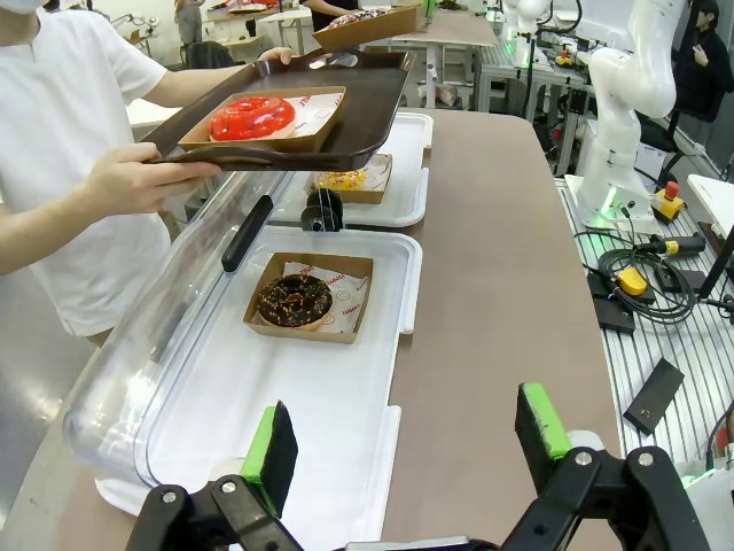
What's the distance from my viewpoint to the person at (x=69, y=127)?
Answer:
18.8 inches
